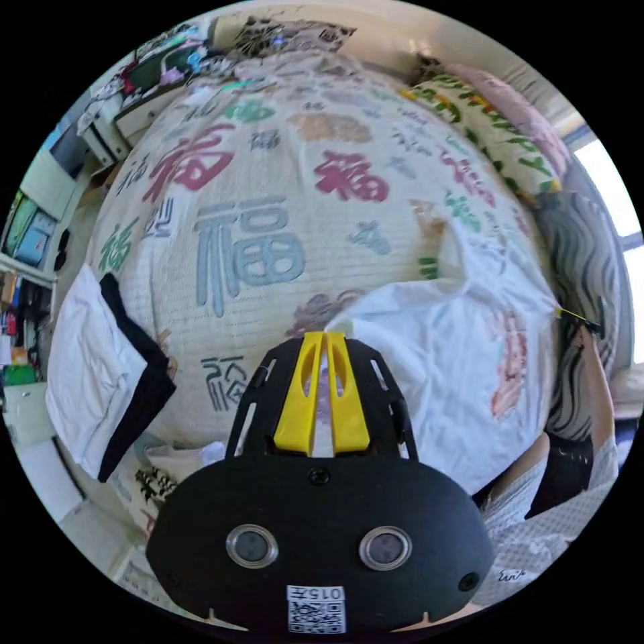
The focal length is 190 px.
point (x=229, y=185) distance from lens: 7.7 inches
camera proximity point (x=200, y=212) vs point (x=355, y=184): point (x=200, y=212)
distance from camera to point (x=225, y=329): 7.1 inches
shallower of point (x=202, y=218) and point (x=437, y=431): point (x=202, y=218)
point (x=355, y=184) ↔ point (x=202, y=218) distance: 8.6 inches
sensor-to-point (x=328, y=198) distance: 8.6 inches
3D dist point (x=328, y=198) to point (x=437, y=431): 14.0 inches
